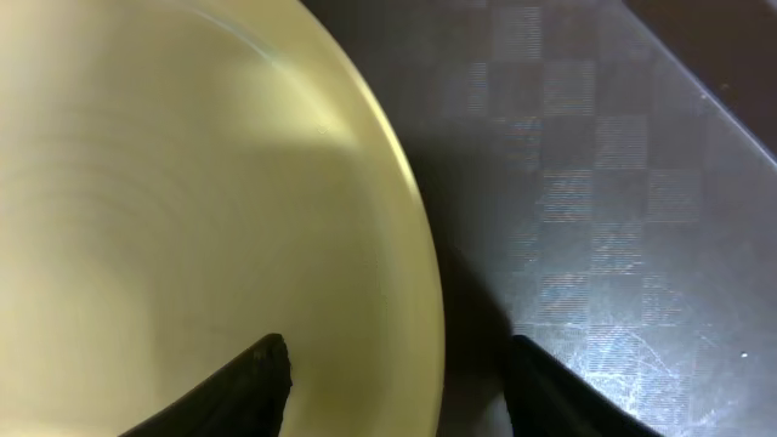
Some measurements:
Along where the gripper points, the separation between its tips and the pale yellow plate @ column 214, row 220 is 0.014 m.
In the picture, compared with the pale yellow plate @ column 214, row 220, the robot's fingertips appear lower.
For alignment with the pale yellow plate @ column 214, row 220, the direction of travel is left.
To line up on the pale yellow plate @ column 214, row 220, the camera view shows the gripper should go up.
